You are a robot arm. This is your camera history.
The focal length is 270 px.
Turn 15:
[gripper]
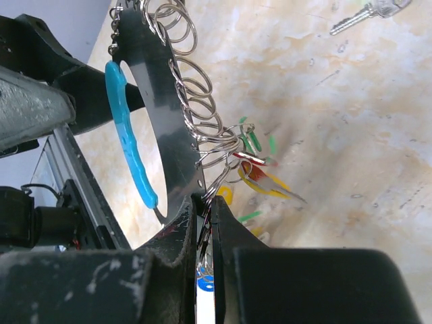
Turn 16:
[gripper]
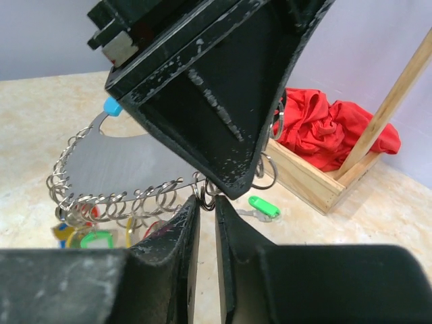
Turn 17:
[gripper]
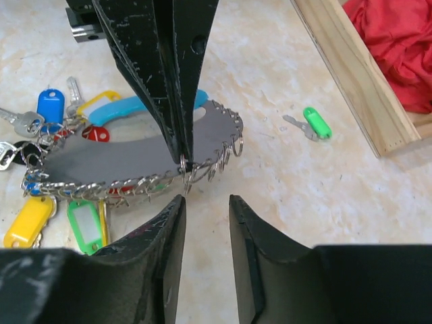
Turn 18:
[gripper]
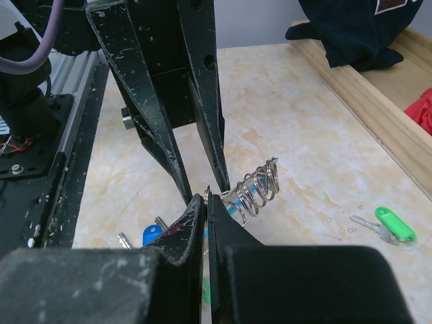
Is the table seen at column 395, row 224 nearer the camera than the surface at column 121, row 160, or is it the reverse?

the table seen at column 395, row 224

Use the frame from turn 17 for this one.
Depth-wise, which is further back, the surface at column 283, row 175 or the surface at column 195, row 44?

the surface at column 283, row 175

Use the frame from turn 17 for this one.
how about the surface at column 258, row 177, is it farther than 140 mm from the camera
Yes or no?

yes

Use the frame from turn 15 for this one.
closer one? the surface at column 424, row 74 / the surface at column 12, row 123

the surface at column 12, row 123

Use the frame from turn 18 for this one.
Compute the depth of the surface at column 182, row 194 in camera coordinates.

162 mm

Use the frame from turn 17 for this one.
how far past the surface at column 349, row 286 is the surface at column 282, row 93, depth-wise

310 mm

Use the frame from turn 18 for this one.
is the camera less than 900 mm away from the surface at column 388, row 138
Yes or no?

yes

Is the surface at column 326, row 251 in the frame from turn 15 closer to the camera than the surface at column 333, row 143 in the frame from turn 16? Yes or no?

yes

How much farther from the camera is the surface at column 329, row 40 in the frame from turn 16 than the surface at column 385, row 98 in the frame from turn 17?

228 mm

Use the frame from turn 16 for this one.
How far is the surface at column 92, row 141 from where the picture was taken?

200 mm

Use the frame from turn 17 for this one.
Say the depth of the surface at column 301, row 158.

314 mm

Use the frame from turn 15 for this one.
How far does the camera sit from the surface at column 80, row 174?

512 mm

